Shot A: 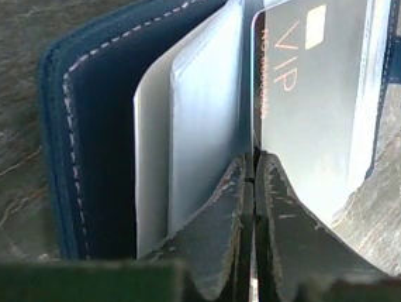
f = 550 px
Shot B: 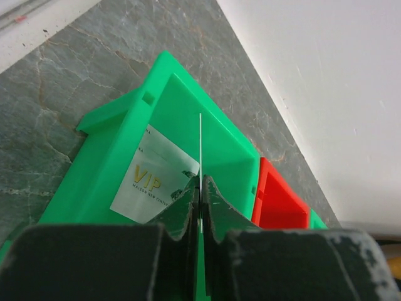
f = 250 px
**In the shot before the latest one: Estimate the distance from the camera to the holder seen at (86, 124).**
~11.1 cm.

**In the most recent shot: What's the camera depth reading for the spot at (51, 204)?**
~14.9 cm.

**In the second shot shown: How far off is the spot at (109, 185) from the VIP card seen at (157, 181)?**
~9.0 cm.

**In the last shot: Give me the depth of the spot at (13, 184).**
~14.2 cm.

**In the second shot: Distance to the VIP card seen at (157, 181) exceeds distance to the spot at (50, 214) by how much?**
~5.7 cm.

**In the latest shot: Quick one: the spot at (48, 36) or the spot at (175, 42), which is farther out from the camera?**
The spot at (175, 42).

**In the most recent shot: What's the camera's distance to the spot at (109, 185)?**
~10.6 cm.

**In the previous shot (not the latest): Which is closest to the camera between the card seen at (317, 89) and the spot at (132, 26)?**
The spot at (132, 26).

